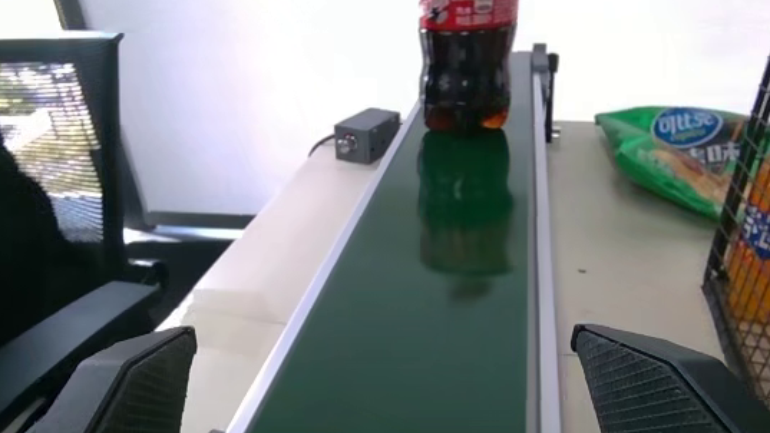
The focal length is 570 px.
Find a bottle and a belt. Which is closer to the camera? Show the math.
Bottle: at (465, 33), depth ≈ 34.2 cm
Belt: at (450, 416), depth ≈ 16.5 cm
Comparison: 16.5 < 34.2
Closer: belt
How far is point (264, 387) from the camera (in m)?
0.183
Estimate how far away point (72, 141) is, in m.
0.761
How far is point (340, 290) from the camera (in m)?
0.228
